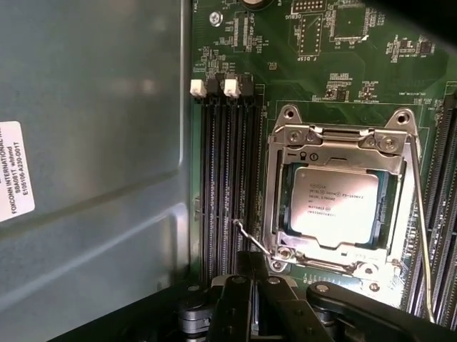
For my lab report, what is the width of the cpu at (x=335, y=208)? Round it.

0.04 metres.

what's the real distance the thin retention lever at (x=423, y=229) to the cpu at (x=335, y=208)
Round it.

0.04 metres.

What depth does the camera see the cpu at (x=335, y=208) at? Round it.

0.15 metres.

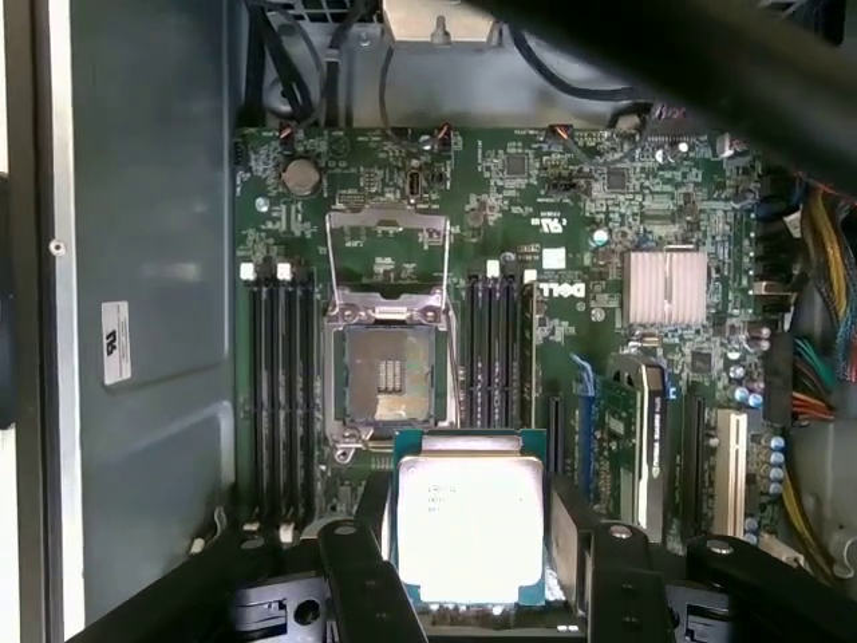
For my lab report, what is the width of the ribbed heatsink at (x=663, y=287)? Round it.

0.05 metres.

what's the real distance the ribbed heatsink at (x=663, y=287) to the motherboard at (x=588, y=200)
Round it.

0.06 metres.

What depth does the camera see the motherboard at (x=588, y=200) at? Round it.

0.30 metres.

